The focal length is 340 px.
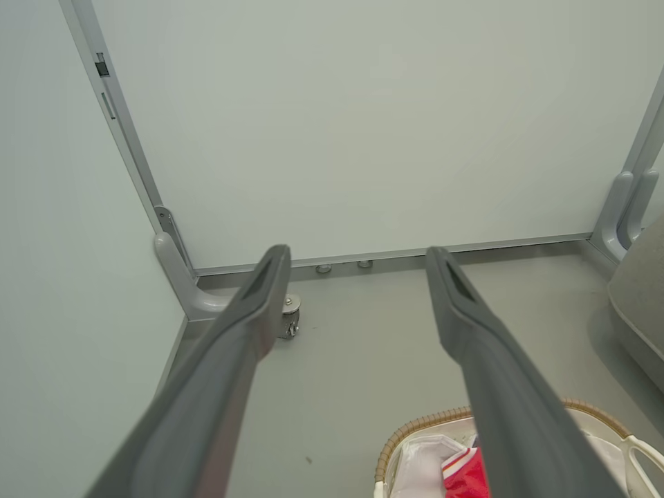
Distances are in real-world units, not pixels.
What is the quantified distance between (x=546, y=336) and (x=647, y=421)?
0.195 metres

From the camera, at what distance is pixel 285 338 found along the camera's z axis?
68.8 centimetres

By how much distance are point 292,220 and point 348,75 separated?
0.969 feet

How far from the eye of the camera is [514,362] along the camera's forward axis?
0.067m

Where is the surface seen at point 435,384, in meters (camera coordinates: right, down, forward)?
(0.182, 0.237, 0.583)

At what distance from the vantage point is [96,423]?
384mm

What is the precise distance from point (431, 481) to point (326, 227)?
1.537 feet

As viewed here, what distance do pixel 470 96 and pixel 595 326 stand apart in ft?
1.716

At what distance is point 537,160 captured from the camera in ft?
2.128

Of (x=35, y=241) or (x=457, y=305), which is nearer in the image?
(x=457, y=305)

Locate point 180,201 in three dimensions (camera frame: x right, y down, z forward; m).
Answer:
(-0.286, -0.091, 0.647)

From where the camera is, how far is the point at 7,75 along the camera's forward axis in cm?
28.9

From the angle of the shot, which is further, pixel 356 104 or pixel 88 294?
pixel 356 104

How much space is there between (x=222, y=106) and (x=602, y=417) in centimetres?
68.4

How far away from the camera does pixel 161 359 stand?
538 millimetres

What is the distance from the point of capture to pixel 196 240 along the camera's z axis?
70.2cm

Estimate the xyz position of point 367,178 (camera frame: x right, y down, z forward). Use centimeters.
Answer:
(7.1, -13.9, 64.8)

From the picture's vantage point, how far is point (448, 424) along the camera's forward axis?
395 millimetres

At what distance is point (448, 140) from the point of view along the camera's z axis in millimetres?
613

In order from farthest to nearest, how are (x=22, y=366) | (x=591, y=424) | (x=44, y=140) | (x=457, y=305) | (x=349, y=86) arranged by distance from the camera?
(x=349, y=86) > (x=591, y=424) > (x=44, y=140) > (x=22, y=366) > (x=457, y=305)

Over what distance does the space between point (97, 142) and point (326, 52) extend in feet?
1.139

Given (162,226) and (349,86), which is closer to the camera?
(349,86)

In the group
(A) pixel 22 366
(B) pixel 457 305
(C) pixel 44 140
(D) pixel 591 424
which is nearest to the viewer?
(B) pixel 457 305
